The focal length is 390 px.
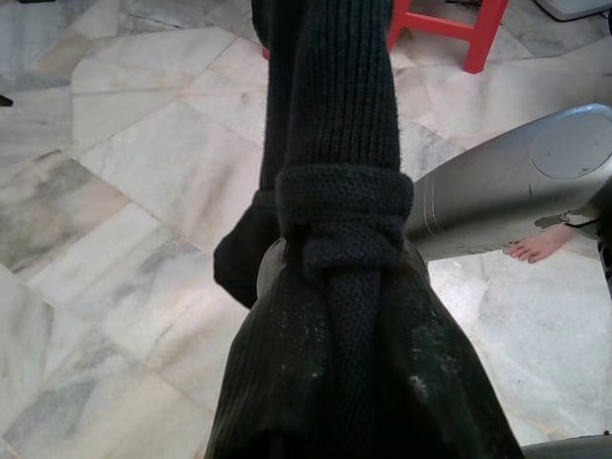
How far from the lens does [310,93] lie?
0.230 feet

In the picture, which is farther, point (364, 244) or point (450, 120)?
point (450, 120)

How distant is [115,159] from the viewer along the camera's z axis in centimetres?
105.6

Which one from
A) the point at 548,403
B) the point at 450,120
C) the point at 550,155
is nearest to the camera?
the point at 550,155

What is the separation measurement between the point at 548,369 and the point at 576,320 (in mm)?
136

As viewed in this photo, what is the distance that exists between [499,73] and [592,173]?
110.8 cm

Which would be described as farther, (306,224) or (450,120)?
(450,120)

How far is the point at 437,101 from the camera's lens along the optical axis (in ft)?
3.729

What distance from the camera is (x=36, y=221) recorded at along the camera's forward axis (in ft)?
3.237

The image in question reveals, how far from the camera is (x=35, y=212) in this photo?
997mm

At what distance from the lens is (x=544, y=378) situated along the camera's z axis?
0.814m

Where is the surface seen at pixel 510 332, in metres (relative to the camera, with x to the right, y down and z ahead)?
(0.440, 0.228, 0.856)

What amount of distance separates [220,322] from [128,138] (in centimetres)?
59.8

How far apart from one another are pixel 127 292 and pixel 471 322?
795 millimetres

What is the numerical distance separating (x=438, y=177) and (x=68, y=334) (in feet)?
2.935

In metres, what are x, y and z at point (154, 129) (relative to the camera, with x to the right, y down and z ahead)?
(-0.445, -0.283, 1.094)

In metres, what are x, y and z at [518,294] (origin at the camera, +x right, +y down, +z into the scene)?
(0.479, 0.149, 0.891)

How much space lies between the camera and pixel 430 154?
1061 mm

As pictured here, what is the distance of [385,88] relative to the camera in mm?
69

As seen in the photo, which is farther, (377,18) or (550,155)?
(550,155)

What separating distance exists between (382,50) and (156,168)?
3.513ft

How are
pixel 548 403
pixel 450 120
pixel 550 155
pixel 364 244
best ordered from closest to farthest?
pixel 364 244
pixel 550 155
pixel 548 403
pixel 450 120

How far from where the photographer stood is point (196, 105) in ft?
3.706
